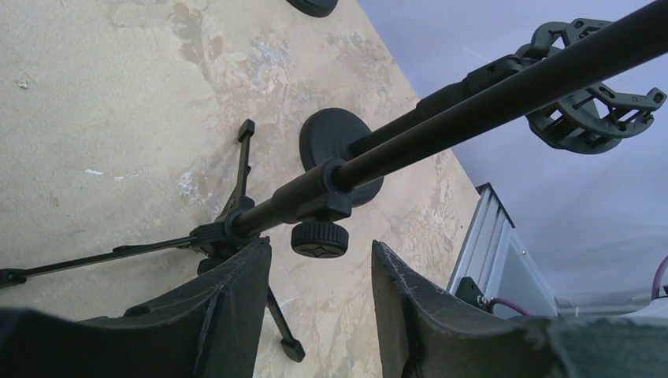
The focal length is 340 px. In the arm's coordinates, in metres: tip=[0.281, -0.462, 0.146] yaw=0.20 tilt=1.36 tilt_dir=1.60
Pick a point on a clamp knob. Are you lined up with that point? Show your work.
Clamp knob: at (318, 238)
Where the gripper would land if lowered straight down: (211, 289)
Error right in the picture ≈ -0.016 m, after correcting for the viewing angle (in raw pixels, the point is right of the landing spot)
Error up in the picture ≈ -0.005 m, after correcting for the viewing angle (in raw pixels, the point is above the landing spot)
Picture right, in the arm's axes = (cos(yaw), sin(yaw)) = (cos(0.20), sin(0.20)) = (0.980, 0.199)
Picture up, in the arm's axes = (-sin(yaw), cos(yaw)) = (-0.199, 0.980)
Move = error right × picture right + error up × picture up = -0.016 × (0.980, 0.199) + (-0.005) × (-0.199, 0.980) = (-0.015, -0.008) m
Goal = tip + move = (0.281, -0.462) + (-0.015, -0.008) = (0.266, -0.470) m
Length of the move = √((-0.015)² + (-0.008)²) = 0.017 m
Lined up (within 0.02 m)? 0.017 < 0.02, so yes
